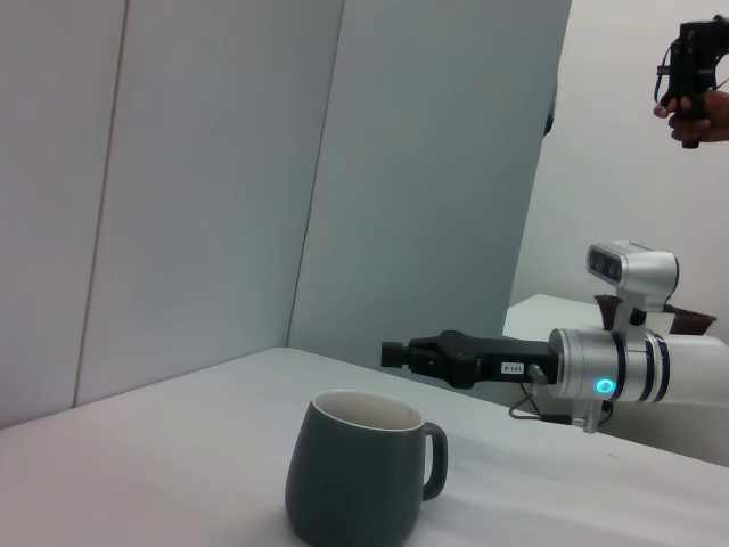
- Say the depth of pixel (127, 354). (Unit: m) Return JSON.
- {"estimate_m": 0.67}
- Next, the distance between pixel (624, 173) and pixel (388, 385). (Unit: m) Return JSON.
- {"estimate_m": 1.74}
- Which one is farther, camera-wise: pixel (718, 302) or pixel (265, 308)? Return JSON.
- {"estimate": "pixel (718, 302)"}
